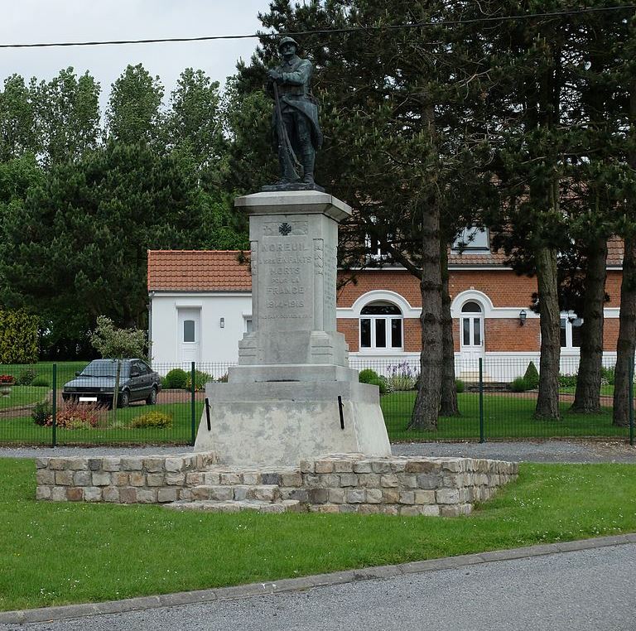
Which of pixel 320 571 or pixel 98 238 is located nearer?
pixel 320 571

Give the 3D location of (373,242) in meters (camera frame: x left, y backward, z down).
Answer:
(-1.54, -29.86, -2.02)

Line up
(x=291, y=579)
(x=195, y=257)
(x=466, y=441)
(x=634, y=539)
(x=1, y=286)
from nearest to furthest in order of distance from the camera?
(x=291, y=579) < (x=634, y=539) < (x=466, y=441) < (x=195, y=257) < (x=1, y=286)

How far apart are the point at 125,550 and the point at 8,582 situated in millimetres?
1501

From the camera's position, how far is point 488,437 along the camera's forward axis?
24828 mm

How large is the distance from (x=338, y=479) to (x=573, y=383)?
30777 millimetres

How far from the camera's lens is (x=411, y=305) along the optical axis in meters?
44.8

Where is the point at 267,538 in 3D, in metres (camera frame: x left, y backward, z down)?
(0.50, -10.79, 2.22)

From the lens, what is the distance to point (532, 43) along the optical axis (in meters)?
25.3

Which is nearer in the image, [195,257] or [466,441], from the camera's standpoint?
[466,441]

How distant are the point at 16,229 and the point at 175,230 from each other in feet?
24.9

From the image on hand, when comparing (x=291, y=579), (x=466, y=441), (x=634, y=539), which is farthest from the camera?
(x=466, y=441)

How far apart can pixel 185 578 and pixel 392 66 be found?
18514 mm

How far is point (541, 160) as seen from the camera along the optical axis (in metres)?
24.5

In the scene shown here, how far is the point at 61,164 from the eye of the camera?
182 feet

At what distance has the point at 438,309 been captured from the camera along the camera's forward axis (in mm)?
26047

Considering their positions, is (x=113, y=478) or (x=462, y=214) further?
(x=462, y=214)

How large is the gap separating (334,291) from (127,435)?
10723 mm

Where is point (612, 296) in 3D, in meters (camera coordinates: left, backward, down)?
(-12.16, -44.78, -0.77)

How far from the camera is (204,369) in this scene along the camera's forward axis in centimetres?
3912

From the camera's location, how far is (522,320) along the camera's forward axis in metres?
44.7

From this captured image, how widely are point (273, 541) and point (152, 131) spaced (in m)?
66.3

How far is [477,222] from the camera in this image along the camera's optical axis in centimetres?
2905
